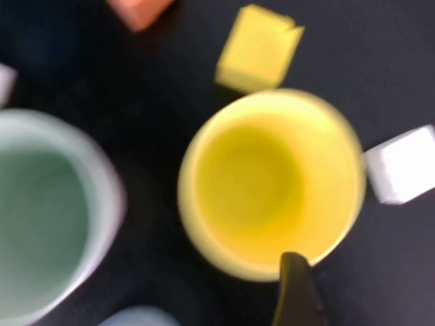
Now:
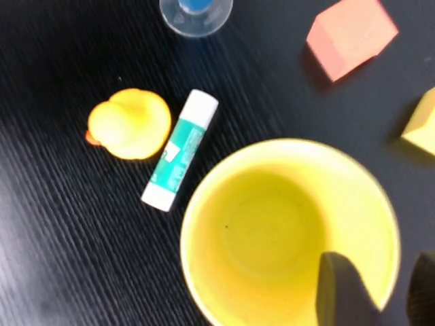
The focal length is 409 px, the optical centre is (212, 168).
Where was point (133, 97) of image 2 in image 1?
out of view
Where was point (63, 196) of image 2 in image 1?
out of view
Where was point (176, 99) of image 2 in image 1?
out of view
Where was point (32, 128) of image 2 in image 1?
out of view
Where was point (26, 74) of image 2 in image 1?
out of view
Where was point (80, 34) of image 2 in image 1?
out of view
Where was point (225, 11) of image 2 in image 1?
out of view
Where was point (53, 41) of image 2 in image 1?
out of view
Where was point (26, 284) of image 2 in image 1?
out of view
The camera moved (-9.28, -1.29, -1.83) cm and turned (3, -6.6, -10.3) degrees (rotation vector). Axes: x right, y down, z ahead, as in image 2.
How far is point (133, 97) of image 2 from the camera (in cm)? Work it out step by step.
Same point in image 1: out of view, so can't triangulate
Depth ≈ 28.0 cm
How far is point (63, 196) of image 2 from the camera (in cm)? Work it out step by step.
Same point in image 1: out of view, so can't triangulate
Depth ≈ 29.0 cm
